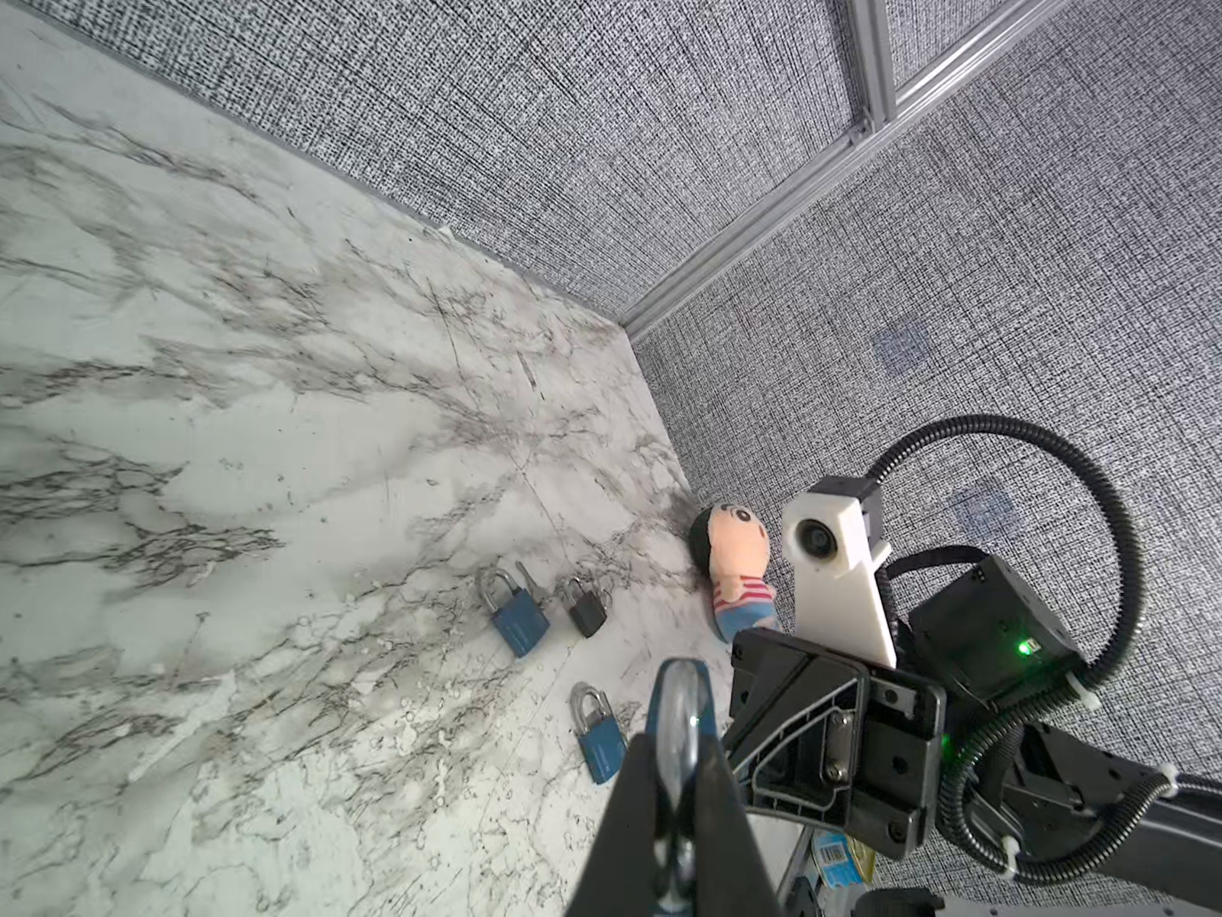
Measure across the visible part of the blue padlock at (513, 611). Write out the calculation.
Real size: about 6.6 cm
Opposite edges: (483, 569), (536, 643)
Size in the image = sqrt((536 - 483)^2 + (643 - 569)^2) = 91 px
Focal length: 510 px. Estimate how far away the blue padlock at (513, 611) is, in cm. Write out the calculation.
Distance from the camera = focal length * real size / size in the image = 510 * 6.6 / 91 = 37.0 cm
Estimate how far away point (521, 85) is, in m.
0.502
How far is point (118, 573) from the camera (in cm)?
22.4
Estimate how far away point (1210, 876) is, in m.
0.283
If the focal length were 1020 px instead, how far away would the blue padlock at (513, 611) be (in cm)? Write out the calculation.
Distance from the camera = focal length * real size / size in the image = 1020 * 6.6 / 91 = 74.0 cm
